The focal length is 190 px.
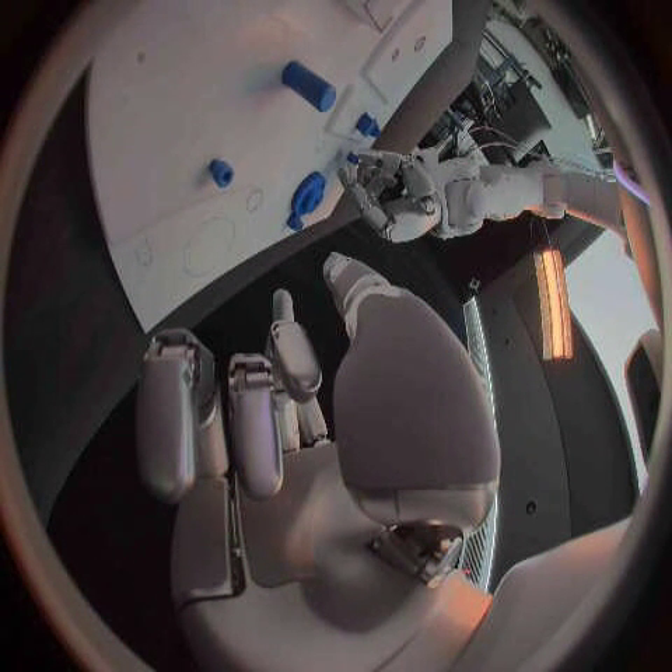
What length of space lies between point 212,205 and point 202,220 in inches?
0.55

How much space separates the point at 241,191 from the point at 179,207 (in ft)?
0.211

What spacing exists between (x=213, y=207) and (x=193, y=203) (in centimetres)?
2.6

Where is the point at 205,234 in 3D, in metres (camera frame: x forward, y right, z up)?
(0.146, -0.120, 0.077)

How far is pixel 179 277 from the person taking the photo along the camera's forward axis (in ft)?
0.495

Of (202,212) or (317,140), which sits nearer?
(202,212)

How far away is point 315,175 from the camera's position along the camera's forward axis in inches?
8.77

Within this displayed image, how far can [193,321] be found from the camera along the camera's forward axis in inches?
9.16

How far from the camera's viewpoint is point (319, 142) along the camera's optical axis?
17.9 centimetres

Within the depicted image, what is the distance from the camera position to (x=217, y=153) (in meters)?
0.095

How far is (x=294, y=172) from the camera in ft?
0.627

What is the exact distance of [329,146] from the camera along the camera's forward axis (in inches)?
7.84

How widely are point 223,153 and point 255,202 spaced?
7.7 cm

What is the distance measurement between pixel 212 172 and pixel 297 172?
0.130m

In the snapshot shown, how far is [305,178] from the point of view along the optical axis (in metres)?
0.217

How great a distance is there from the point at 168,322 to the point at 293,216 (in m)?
0.207

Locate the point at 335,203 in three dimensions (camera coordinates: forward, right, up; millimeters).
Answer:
(381, 9, 235)

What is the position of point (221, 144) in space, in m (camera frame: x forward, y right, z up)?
(0.092, -0.076, 0.106)

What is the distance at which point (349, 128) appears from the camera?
0.190 meters
